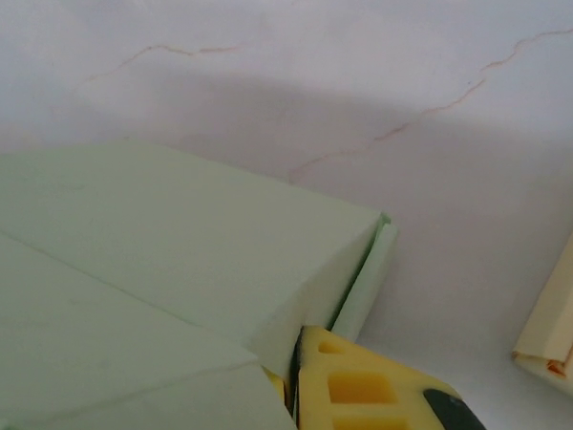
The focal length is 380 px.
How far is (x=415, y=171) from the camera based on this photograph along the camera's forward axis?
181mm

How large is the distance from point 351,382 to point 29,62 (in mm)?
361

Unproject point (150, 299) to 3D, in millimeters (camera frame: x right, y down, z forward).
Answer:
(-29, 18, 81)

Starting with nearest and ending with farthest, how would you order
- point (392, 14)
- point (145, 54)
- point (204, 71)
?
1. point (392, 14)
2. point (204, 71)
3. point (145, 54)

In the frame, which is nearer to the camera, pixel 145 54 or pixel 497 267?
pixel 497 267

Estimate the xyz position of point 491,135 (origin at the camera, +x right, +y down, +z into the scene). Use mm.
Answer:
(97, -38, 176)

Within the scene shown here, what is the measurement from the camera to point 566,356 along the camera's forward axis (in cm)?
10.9

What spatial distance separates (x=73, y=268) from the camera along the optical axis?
8.8 centimetres

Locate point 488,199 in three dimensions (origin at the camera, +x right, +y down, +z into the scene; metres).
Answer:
(0.091, -0.007, 0.167)

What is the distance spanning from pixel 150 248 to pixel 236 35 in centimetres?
19.0

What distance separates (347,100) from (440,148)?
5.7cm

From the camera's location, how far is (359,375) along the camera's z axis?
70 millimetres

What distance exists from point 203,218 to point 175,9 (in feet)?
0.708

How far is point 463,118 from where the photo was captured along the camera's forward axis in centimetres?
18.3

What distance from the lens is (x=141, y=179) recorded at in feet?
0.522

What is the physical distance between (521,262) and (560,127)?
0.066 meters

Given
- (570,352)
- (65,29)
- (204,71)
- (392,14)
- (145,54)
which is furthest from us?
(65,29)

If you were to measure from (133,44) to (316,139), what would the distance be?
0.170m

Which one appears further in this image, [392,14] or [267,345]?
[392,14]

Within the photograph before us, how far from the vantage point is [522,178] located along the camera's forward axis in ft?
0.544

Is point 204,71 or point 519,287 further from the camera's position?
point 204,71

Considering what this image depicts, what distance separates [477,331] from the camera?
6.01 inches

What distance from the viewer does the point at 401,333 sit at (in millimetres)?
161
